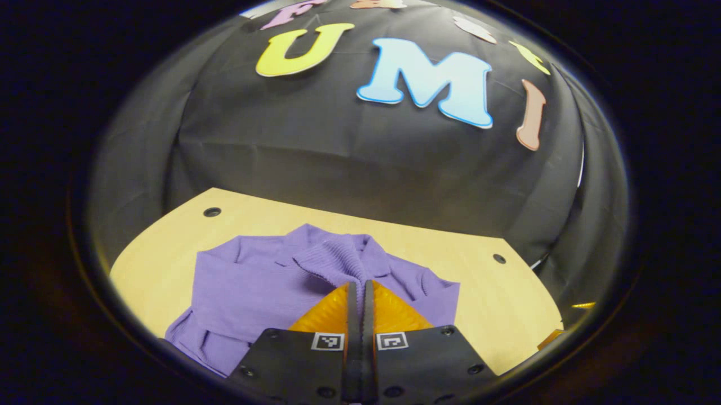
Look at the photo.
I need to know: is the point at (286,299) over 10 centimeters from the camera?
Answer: Yes.
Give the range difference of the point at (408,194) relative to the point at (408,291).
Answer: 21.9 centimeters.
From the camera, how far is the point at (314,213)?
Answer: 55.1 centimeters.
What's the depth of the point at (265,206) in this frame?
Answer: 53.8 centimeters.
